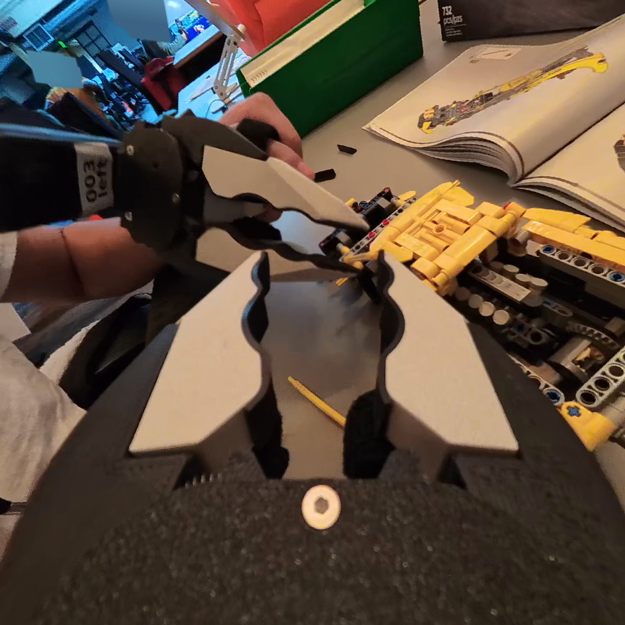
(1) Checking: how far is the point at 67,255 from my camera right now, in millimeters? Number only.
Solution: 377
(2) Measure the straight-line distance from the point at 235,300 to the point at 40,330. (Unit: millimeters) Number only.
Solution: 3197
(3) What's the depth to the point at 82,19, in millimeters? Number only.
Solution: 4802
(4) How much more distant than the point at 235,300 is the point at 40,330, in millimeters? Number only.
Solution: 2456
